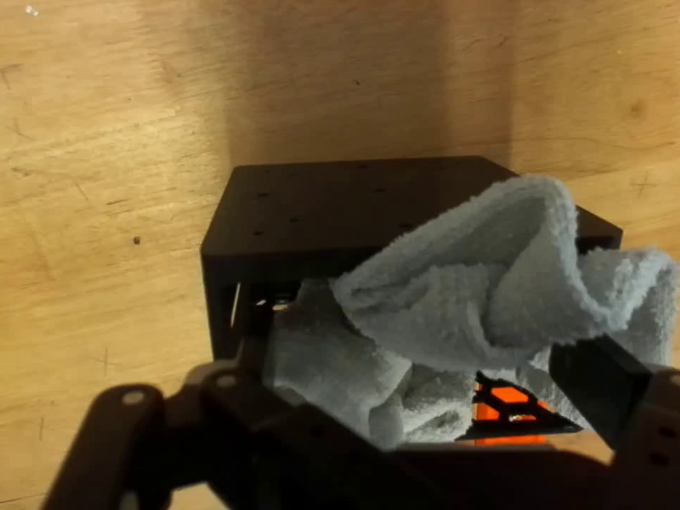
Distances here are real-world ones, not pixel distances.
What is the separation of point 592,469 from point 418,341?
0.062 metres

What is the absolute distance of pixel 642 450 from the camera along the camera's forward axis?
0.088 m

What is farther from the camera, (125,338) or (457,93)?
(125,338)

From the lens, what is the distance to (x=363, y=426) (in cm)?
16.6

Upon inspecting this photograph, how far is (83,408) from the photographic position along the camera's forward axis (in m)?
0.326

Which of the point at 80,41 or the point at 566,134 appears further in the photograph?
the point at 566,134

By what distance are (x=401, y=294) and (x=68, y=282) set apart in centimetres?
22.5

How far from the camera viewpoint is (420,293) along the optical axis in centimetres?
15.1

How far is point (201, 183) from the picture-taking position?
282mm

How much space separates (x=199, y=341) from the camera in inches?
12.48

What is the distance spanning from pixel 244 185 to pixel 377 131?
0.280ft

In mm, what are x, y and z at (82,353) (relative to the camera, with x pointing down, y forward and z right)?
(60, 312, -158)

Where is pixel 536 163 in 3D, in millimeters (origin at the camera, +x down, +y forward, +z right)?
(-51, 297, 110)

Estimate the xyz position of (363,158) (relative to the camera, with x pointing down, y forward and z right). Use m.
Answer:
(-0.053, 0.286, 0.013)

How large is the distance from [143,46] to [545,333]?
0.229 metres

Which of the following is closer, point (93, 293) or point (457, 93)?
point (457, 93)

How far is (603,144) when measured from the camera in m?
0.297

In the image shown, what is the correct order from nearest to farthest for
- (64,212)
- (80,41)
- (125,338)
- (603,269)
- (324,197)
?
1. (603,269)
2. (324,197)
3. (80,41)
4. (64,212)
5. (125,338)

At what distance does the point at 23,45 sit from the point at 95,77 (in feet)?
0.117

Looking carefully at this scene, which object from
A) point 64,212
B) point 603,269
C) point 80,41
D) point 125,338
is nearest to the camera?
point 603,269

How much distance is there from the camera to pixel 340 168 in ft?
0.884

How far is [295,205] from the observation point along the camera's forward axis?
8.11 inches

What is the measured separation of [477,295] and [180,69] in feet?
0.645
